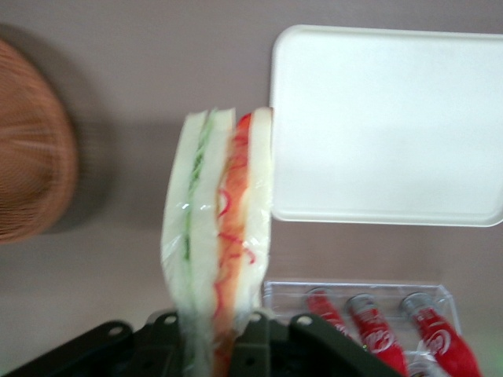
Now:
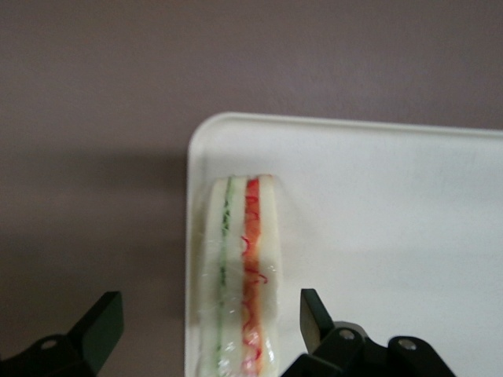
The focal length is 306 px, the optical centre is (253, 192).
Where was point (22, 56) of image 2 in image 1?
out of view
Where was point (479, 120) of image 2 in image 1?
[457, 26]
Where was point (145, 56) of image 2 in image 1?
out of view
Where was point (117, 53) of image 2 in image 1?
out of view
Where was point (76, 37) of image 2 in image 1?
out of view
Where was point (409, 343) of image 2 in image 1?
on the gripper
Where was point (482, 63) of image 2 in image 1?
out of view
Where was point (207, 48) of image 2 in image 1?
out of view
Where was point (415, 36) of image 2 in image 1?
out of view
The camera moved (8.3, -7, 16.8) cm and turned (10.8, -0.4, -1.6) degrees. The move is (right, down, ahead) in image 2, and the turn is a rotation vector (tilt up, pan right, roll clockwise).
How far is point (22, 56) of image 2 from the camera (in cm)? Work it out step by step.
In image 1: out of view, so can't triangulate
Depth ≈ 24.1 cm
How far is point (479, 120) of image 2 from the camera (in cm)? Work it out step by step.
In image 1: (457, 26)
Lens distortion: small
Without the rotation = (457, 26) rotated by (-10.8, 0.4, 1.6) degrees = (448, 99)
Parallax in x = 448 − 479 = -31 px
Pixels from centre = 448 − 253 = 195 px
Depth = (focal length × move right − pixels from centre × move ahead) ÷ parallax = (306 × 8.3 − 195 × 16.8) ÷ (-31) = (2539.8 − 3276) ÷ (-31) = -736.2 ÷ (-31) = 23.7 cm
